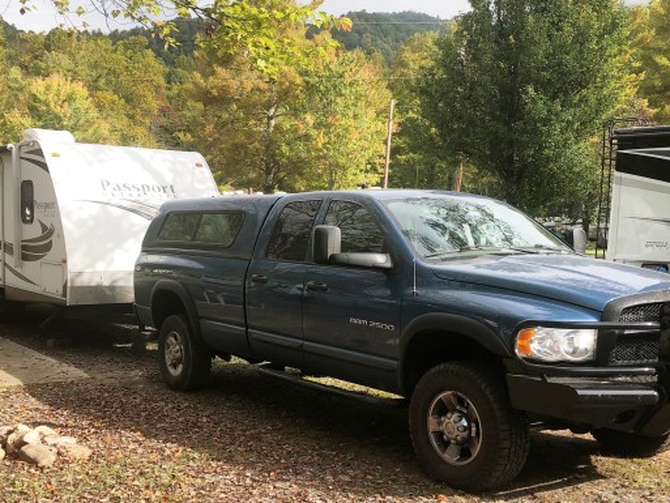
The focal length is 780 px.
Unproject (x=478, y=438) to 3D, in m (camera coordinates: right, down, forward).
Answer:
(0.83, 1.08, 4.52)

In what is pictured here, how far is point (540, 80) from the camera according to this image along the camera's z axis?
2049 cm

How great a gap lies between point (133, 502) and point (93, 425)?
1.78 meters

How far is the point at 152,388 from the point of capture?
7.50 m

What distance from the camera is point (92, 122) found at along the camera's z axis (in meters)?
41.7

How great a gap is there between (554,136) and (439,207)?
15522 mm

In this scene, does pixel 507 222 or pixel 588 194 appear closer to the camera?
pixel 507 222

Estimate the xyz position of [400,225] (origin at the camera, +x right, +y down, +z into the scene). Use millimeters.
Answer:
(450, -180, 5374)

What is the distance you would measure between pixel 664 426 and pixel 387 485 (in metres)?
1.65

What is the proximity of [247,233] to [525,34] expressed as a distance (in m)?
15.9

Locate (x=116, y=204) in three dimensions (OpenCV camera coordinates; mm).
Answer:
(-2723, -587, 9838)

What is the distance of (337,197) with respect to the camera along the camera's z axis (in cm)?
598

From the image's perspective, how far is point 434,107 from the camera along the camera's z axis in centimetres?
2232

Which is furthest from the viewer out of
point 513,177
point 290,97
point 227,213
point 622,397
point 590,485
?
point 290,97

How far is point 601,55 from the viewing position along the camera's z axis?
20580 mm

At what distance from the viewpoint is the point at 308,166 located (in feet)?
100.0

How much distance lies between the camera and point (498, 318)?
4383 mm

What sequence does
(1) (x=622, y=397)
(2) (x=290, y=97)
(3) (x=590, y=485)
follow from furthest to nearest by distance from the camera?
1. (2) (x=290, y=97)
2. (3) (x=590, y=485)
3. (1) (x=622, y=397)

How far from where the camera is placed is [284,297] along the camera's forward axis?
5.97m

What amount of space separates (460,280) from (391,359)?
0.76m

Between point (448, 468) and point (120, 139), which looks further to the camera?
point (120, 139)

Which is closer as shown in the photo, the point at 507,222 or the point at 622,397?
the point at 622,397

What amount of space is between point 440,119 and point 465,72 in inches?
58.6
